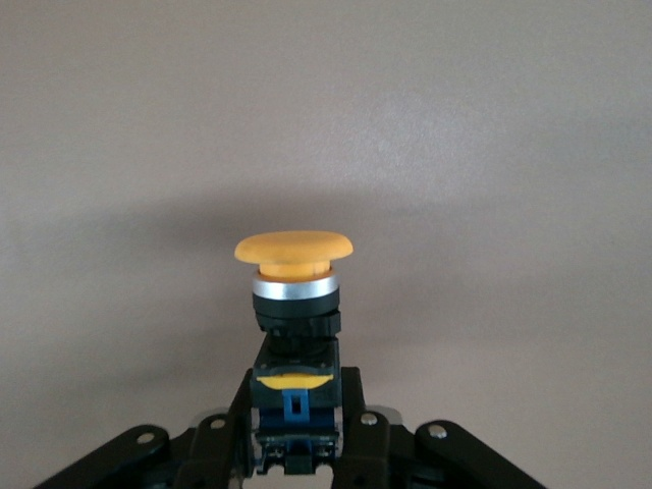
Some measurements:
Query: How far is it from pixel (383, 34) over to the button @ (292, 273), in centimeters? Roughly is fine.
Result: 13
Query: What's the z-distance of pixel (44, 34) from the camera, in centimeters? Roughly is fine.
Result: 19
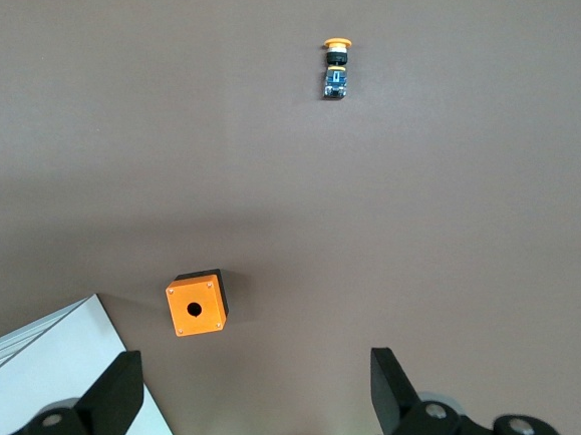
Query: How far is it from the table @ (253, 390) over to the cabinet @ (197, 306), in centimeters? Roughly is fine.
Result: 20
Query: What's the z-distance of the table @ (253, 390) from the camera, in centimeters? Roughly is fine.
Result: 67
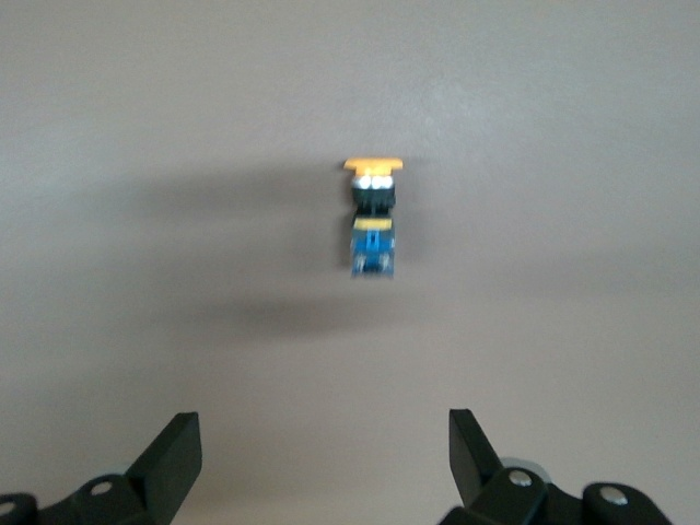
Query: How far is it from pixel (163, 342) over to the button @ (372, 218), in centimeters? Roughly is fine.
Result: 20
Query: What's the z-distance of the button @ (372, 218) from the camera, in centimeters? Roughly is fine.
Result: 29
